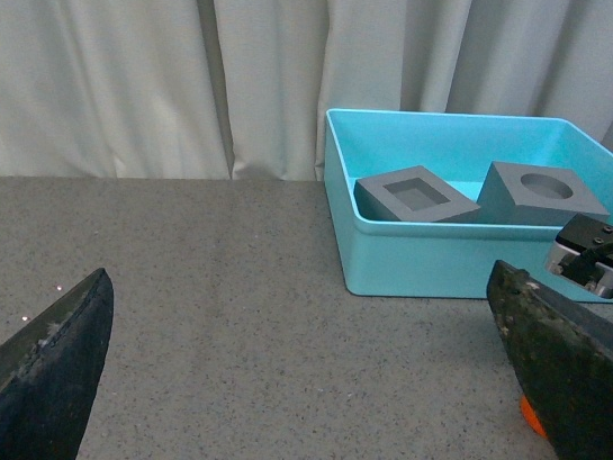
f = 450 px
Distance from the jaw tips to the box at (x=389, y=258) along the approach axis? 25.1 cm
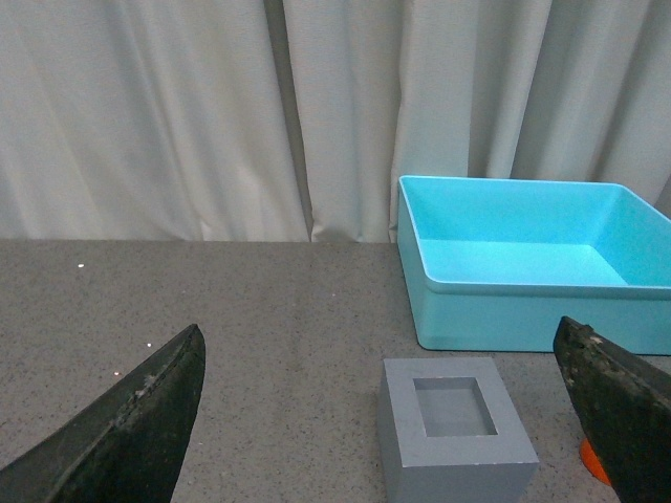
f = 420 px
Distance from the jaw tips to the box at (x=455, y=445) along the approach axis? 9.8 cm
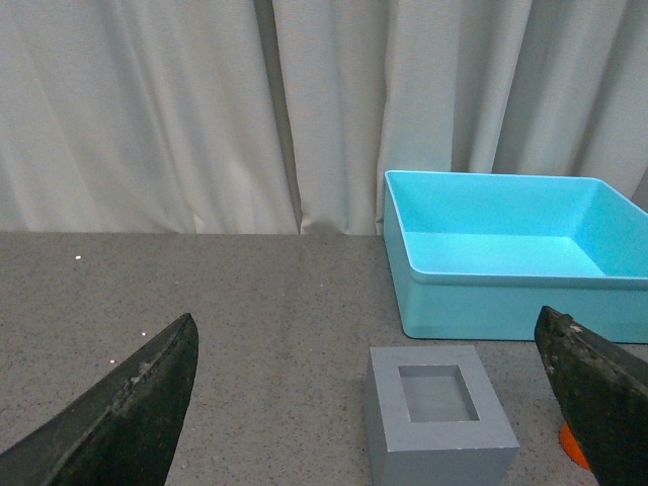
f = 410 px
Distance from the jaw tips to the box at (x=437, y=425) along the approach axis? 10.2 cm
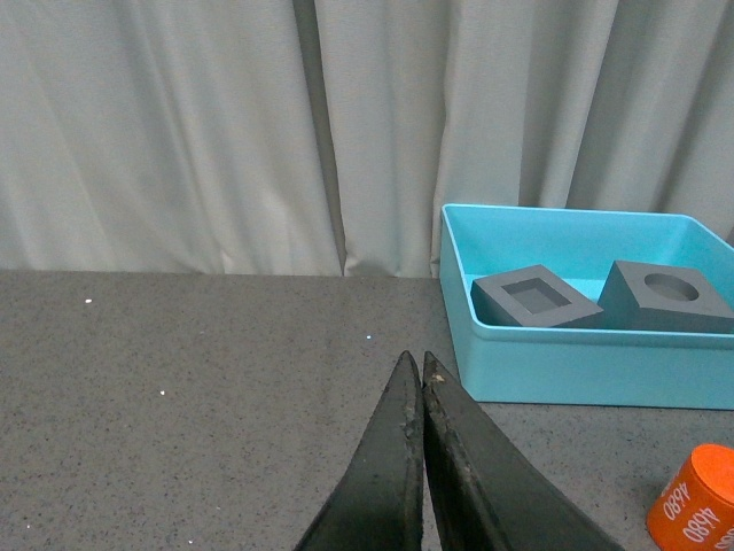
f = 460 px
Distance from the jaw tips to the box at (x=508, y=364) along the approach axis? 23.4 cm
